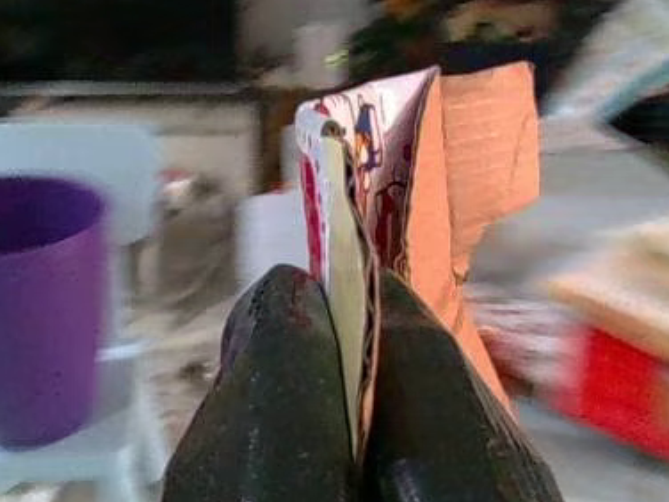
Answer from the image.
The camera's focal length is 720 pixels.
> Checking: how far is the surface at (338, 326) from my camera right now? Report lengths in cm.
7.6 centimeters
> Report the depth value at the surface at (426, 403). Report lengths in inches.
2.6 inches
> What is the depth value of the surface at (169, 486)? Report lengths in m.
0.061 meters
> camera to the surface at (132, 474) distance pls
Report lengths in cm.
97.1 centimeters
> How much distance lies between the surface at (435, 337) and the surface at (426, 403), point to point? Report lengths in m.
0.011 meters
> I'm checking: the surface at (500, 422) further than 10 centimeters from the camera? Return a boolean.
false
